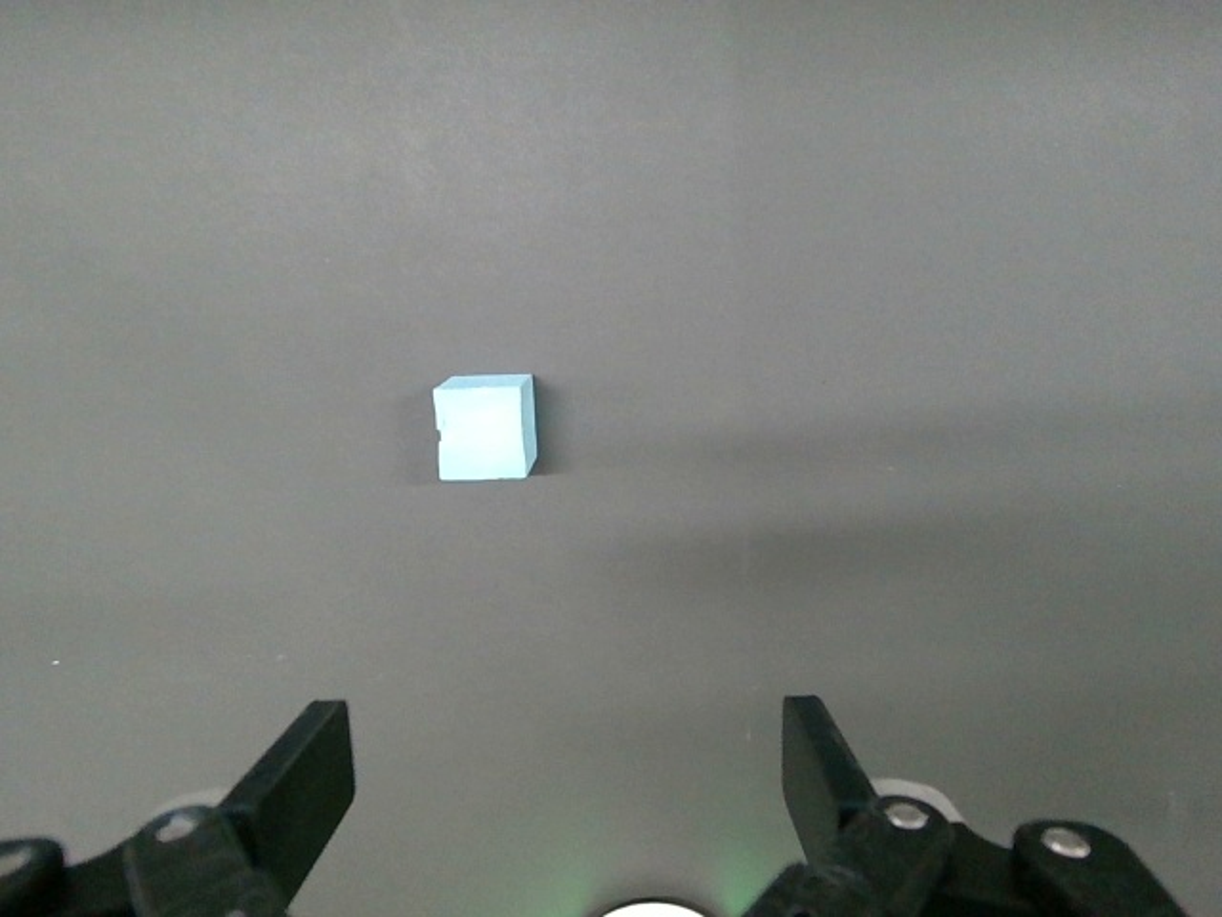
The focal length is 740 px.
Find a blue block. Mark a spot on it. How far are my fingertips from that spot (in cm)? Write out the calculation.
Where the fingertips would meet: pixel (570, 746), depth ≈ 16.4 cm
Blue block: pixel (485, 411), depth ≈ 48.4 cm
Ahead = object depth - fingertip depth = 48.4 - 16.4 = 32.0 cm
Right of the fingertips ≈ -7.5 cm
Down from the fingertips ≈ -9.8 cm
Distance = √(ahead² + right² + down²) = √(32.0² + (-7.5)² + (-9.8)²) = 34.3 cm
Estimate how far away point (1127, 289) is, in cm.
51.5
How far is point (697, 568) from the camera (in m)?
0.576
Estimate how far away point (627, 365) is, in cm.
53.6
